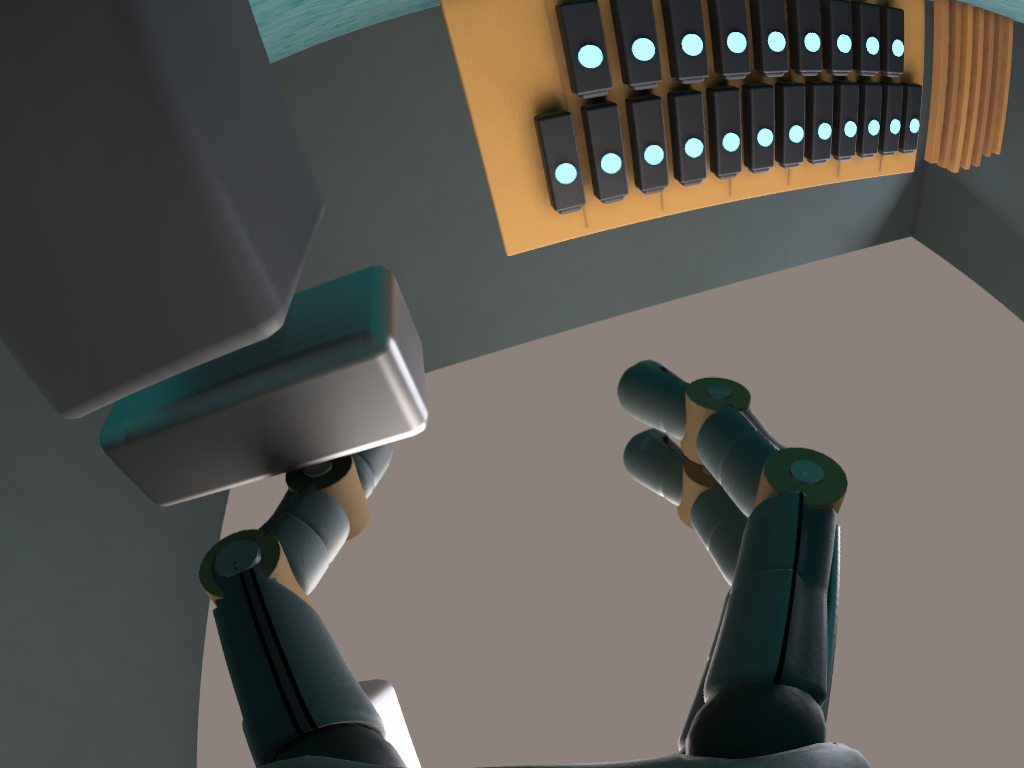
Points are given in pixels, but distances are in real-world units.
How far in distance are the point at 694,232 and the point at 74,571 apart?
3151 mm

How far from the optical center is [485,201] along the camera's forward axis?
214.0 cm

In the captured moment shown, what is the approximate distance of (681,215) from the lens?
236.6 cm

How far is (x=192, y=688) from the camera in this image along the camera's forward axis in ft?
4.797

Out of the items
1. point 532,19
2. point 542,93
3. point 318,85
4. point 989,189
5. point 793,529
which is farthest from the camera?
point 989,189

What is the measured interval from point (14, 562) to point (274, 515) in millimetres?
1752

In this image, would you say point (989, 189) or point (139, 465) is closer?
point (139, 465)

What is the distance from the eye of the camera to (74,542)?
117.9 centimetres

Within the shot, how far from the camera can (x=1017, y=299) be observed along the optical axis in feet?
6.232

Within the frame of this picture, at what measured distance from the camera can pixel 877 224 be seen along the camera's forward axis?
8.578 feet

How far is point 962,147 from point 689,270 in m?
1.644

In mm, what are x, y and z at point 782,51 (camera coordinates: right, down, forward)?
(631, -776, 850)

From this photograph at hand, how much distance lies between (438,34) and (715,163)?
4.270 feet

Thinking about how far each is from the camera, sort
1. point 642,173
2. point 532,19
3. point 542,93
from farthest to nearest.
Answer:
1. point 642,173
2. point 542,93
3. point 532,19

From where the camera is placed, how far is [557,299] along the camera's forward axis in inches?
100.78

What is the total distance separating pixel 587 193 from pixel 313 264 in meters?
1.544

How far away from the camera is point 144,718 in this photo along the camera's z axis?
3.731 feet

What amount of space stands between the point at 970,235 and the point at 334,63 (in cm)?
378.4

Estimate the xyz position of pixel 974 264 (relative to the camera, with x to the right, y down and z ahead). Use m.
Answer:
(3.077, -0.795, 2.200)

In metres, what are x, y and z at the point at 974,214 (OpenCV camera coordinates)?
(2.988, -1.095, 2.064)

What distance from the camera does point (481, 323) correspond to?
8.405 feet

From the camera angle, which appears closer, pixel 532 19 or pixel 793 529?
pixel 793 529

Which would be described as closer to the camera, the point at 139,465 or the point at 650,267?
the point at 139,465
